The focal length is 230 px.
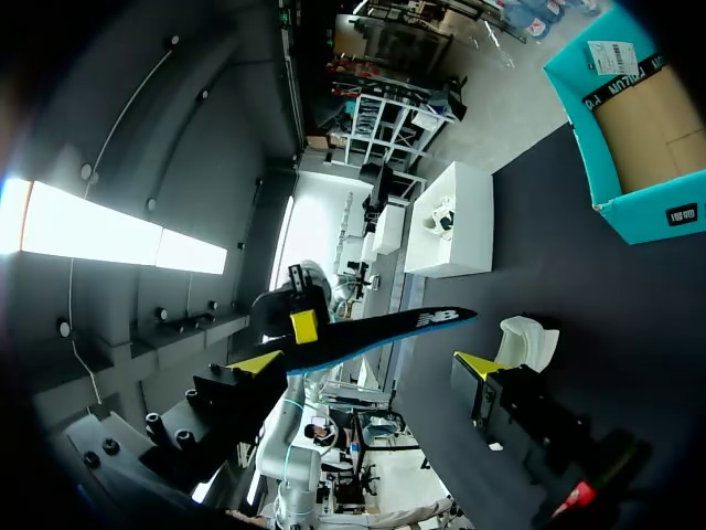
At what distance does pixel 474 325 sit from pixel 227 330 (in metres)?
4.21

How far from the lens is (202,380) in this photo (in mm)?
64

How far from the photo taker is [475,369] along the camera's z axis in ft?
0.27

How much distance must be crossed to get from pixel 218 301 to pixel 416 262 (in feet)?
13.96

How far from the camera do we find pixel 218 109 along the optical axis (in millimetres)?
2173

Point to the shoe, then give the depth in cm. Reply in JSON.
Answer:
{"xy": [528, 341], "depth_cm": 31.3}

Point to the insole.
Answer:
[375,337]

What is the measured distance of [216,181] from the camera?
2.91 m

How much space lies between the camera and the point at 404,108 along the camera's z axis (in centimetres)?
291.6

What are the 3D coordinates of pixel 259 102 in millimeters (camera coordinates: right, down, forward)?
(-1822, -2804, 2751)

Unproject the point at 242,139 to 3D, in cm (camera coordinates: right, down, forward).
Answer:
(-227.3, -234.8, 317.8)

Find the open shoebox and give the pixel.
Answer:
[640,133]

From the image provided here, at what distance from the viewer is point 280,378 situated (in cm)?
9.7

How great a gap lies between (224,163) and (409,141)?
339.5cm

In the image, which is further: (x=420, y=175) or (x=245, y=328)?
(x=245, y=328)

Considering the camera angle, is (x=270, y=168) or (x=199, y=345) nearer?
(x=199, y=345)

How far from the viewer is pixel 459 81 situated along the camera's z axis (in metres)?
2.38

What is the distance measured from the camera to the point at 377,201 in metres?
3.58

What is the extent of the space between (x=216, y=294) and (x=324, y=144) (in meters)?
3.75

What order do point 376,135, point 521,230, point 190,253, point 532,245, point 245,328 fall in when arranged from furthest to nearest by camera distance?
point 245,328
point 376,135
point 190,253
point 521,230
point 532,245
